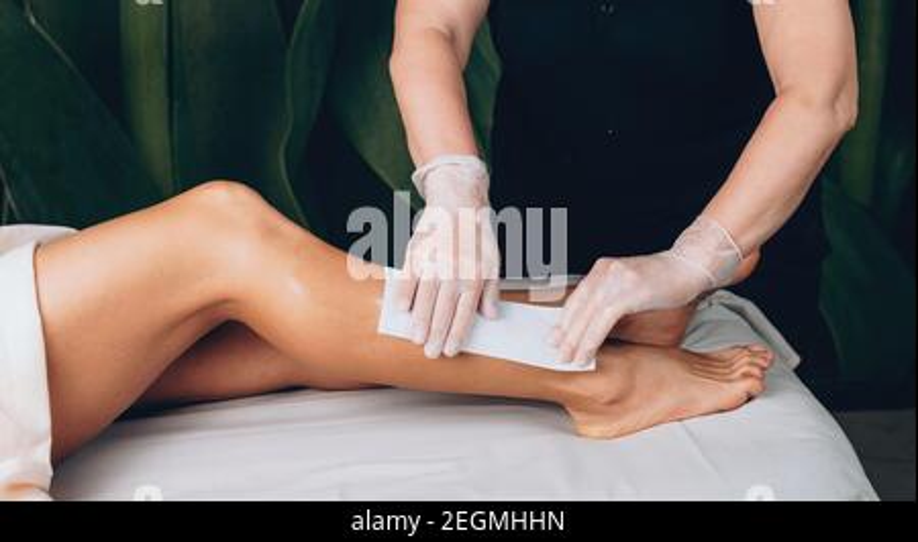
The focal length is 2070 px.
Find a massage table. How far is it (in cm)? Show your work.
Position in the image: (476, 445)
Edges: (60, 469), (837, 432)
Size in the image = √((837 − 60)² + (469 − 432)²) = 778 px
Actual size ≈ 81.8 cm
Depth = focal length × actual size ÷ size in the image = 2070 × 81.8 ÷ 778 = 217.6 cm
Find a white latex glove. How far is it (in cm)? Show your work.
Position in the image: (451, 255)
Edges: (437, 357), (460, 157)
Size in the image = √((460 − 437)² + (357 − 157)²) = 201 px
Actual size ≈ 21.2 cm
Depth = focal length × actual size ÷ size in the image = 2070 × 21.2 ÷ 201 = 218.3 cm
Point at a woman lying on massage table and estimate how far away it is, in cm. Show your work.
Position in the image: (304, 329)
Edges: (41, 292), (757, 390)
Size in the image = √((757 − 41)² + (390 − 292)²) = 723 px
Actual size ≈ 75.7 cm
Depth = focal length × actual size ÷ size in the image = 2070 × 75.7 ÷ 723 = 216.7 cm
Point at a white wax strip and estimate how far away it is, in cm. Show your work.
Position in the image: (494, 335)
Edges: (382, 308), (594, 361)
Size in the image = √((594 − 382)² + (361 − 308)²) = 219 px
Actual size ≈ 23.1 cm
Depth = focal length × actual size ÷ size in the image = 2070 × 23.1 ÷ 219 = 218.3 cm
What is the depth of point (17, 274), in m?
2.121
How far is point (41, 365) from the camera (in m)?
2.086
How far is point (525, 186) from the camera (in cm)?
271.8
